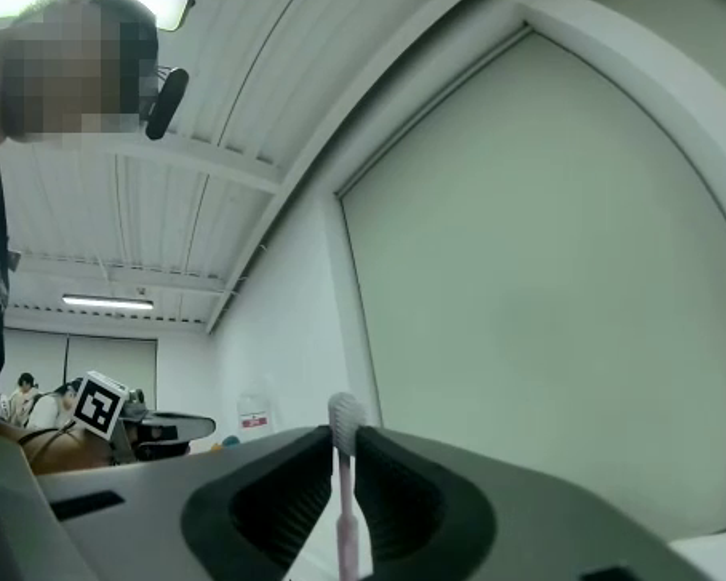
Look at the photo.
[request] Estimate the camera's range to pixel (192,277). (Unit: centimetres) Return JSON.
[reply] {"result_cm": 260.1}
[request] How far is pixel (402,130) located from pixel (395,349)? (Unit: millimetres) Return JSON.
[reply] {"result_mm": 1231}
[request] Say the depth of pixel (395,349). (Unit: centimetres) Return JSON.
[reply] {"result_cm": 113.3}
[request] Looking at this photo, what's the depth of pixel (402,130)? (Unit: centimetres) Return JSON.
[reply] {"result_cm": 128.7}
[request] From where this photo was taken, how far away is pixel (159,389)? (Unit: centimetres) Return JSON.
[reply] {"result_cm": 299.4}
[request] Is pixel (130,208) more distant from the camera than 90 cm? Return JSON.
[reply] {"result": true}
